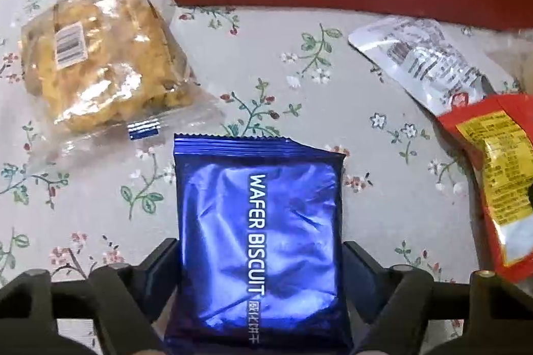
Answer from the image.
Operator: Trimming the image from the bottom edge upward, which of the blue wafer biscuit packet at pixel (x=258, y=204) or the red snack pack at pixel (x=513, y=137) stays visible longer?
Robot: The red snack pack.
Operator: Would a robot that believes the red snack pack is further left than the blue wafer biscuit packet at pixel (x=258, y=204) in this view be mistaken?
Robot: Yes.
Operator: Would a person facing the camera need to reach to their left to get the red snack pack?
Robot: Yes.
